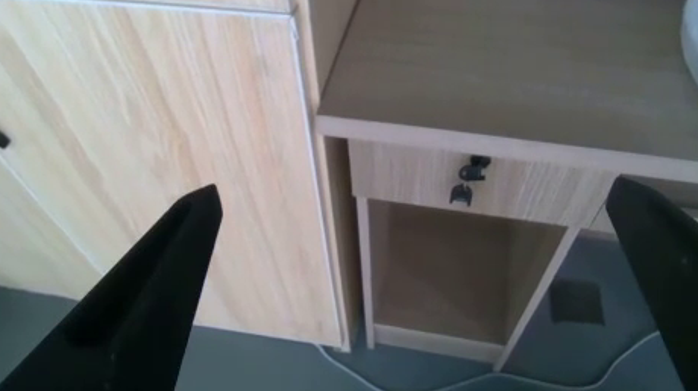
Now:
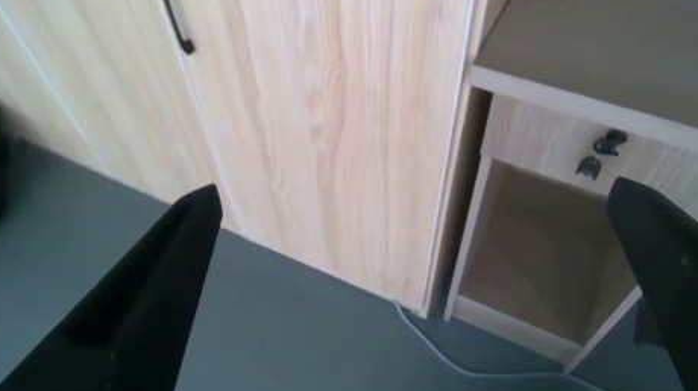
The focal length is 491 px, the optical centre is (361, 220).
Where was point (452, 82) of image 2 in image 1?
[302, 134]
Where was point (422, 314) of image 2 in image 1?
[345, 349]
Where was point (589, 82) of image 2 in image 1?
[440, 112]
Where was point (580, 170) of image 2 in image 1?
[453, 198]
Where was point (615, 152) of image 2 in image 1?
[481, 176]
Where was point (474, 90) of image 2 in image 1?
[327, 138]
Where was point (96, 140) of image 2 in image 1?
out of view
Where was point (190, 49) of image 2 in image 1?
[3, 141]
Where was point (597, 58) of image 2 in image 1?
[444, 83]
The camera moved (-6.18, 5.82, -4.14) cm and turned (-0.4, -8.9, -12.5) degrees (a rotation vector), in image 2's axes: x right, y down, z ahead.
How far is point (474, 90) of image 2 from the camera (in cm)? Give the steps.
Same point in image 1: (327, 138)
Lens distortion: small
Without the rotation = (327, 138) rotated by (0.4, 8.9, 12.5) degrees = (422, 137)
Disparity in x = 422 - 474 = -52 px
Pixels from centre = 422 - 361 = 61 px
Depth = (focal length * move right - pixels from centre * move ahead) / disparity = (491 * (-6.18) - 61 * (-4.14)) / (-52) = (-3034.38 - (-252.54)) / (-52) = -2781.84 / (-52) = 53.5 cm
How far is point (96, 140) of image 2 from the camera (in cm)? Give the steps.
Same point in image 1: out of view, so can't triangulate
Depth by eye ~ 106.5 cm
